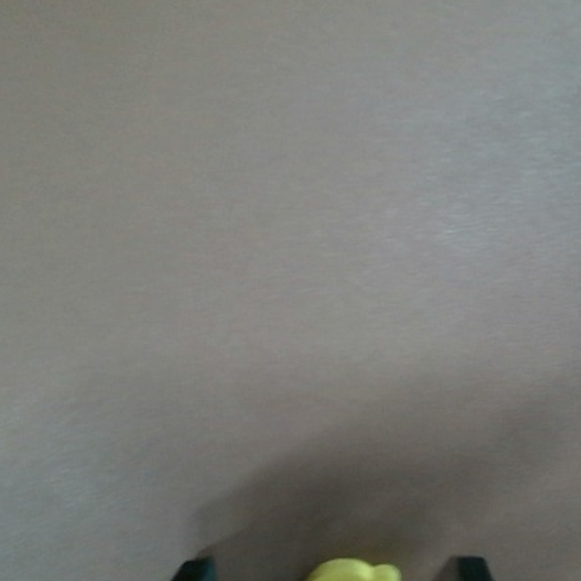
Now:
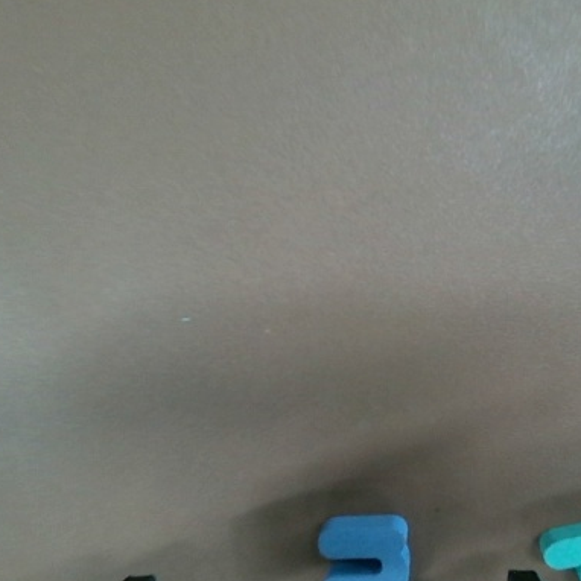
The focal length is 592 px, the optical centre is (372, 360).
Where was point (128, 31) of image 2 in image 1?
[99, 445]
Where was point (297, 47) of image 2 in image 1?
[264, 434]
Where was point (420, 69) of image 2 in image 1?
[382, 434]
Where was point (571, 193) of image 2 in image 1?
[543, 516]
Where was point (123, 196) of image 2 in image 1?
out of view
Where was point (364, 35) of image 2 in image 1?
[325, 414]
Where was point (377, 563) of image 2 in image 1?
out of view
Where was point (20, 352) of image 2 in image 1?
out of view
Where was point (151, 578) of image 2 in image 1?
on the gripper
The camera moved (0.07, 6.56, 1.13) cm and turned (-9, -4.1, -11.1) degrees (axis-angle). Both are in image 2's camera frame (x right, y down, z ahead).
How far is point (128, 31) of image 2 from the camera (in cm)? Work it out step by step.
Same point in image 1: (99, 445)
Lens distortion: small
With the camera's turn undone = (99, 445) rotated by (9, 4.1, 11.1) degrees = (147, 303)
Parallax in y = 303 - 31 = 272 px
Pixels from centre = 303 - 360 = -57 px
Depth = (focal length × move down - pixels from centre × move ahead) / parallax = (592 × 6.56 - (-57) × 1.13) / 272 = (3883.52 - (-64.41)) / 272 = 3947.93 / 272 = 14.5 cm
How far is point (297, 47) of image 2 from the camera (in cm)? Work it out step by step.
Same point in image 1: (264, 434)
Lens distortion: small
With the camera's turn undone = (264, 434) rotated by (9, 4.1, 11.1) degrees = (304, 323)
Parallax in y = 323 - 47 = 276 px
Pixels from centre = 323 - 360 = -37 px
Depth = (focal length × move down - pixels from centre × move ahead) / parallax = (592 × 6.56 - (-37) × 1.13) / 276 = (3883.52 - (-41.81)) / 276 = 3925.33 / 276 = 14.2 cm
